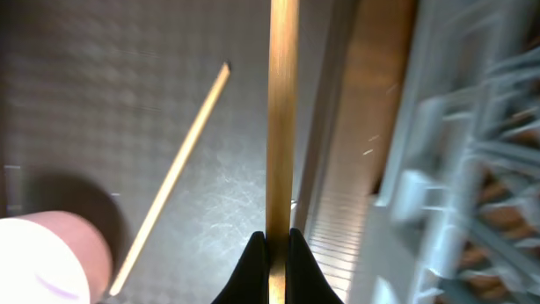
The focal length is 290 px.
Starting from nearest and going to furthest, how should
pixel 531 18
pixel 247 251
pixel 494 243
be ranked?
pixel 247 251 < pixel 531 18 < pixel 494 243

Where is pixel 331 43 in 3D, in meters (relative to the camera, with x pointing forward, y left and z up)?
(0.209, -0.045, 0.080)

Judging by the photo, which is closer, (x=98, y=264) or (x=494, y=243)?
(x=494, y=243)

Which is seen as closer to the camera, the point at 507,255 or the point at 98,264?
the point at 507,255

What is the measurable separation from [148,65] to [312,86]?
0.444 ft

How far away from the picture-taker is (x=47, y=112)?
0.841 feet

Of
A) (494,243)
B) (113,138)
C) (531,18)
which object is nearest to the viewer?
(531,18)

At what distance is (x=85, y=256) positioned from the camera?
0.239 metres

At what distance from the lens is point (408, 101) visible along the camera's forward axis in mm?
207

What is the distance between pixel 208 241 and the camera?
255 millimetres

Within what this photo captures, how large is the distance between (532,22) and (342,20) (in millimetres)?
119

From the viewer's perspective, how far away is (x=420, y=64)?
0.201 meters

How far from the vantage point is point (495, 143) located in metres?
0.197

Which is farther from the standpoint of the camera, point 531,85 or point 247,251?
point 531,85

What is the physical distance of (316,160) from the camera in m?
0.227

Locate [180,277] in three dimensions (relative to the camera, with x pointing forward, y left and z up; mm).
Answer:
(267, 84, -118)

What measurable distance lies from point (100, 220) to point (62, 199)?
0.044 meters

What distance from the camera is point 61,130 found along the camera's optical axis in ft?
0.845

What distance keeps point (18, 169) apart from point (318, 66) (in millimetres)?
296

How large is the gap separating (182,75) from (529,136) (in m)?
0.256

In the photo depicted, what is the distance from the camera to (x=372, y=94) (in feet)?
0.693

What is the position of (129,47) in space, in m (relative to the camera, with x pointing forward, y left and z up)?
(0.233, 0.115, 0.086)

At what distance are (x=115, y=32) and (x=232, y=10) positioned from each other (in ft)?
0.330
